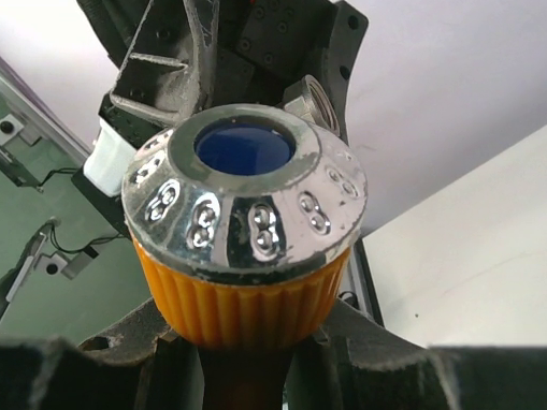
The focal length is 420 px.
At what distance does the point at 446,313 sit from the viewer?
0.533m

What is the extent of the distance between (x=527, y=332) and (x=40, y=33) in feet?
2.674

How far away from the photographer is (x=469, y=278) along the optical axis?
55.0 centimetres

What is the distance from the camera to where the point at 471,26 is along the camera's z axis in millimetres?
667

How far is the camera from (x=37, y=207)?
3.288ft

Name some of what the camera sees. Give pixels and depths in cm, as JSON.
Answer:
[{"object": "chrome-capped orange knob", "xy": [243, 238], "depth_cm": 5.6}]

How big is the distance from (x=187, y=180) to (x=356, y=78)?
2.304 feet

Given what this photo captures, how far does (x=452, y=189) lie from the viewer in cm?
71.1

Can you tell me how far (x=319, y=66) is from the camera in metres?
0.209

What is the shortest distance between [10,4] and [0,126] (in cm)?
20.6

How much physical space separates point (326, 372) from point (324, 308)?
1.6 centimetres

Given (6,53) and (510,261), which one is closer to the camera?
(510,261)

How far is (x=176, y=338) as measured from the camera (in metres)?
0.078

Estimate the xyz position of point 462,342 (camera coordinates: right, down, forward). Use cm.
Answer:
(21.7, 15.9, 48.7)

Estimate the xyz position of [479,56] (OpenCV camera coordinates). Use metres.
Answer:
(0.329, -0.238, 0.687)

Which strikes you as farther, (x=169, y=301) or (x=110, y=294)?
(x=110, y=294)

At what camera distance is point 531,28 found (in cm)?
66.5

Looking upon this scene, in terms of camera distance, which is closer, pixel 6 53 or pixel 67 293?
pixel 6 53
